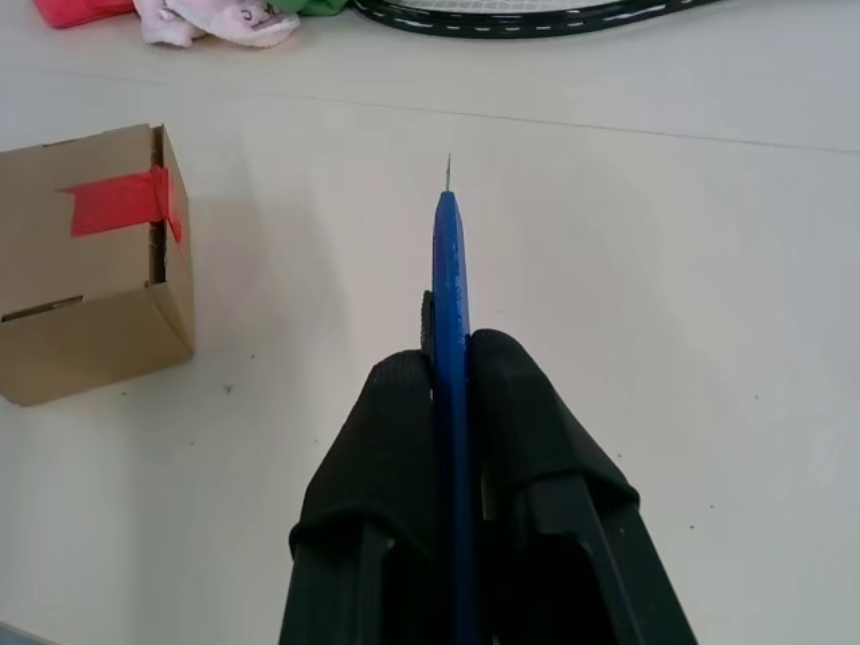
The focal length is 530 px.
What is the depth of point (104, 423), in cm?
26.3
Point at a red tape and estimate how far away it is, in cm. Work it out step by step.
Pixel: (129, 200)
Endpoints: (71, 223), (174, 204)
Span in pixels = sqrt((174 - 71)^2 + (223 - 204)^2) = 105 px
Physical span: about 5.2 cm
Distance from the camera = focal length * physical span / span in pixels = 530 * 5.2 / 105 = 26.2 cm
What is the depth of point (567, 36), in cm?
47.7
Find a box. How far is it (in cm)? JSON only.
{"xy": [97, 298], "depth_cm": 23.7}
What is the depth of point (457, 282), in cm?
9.6
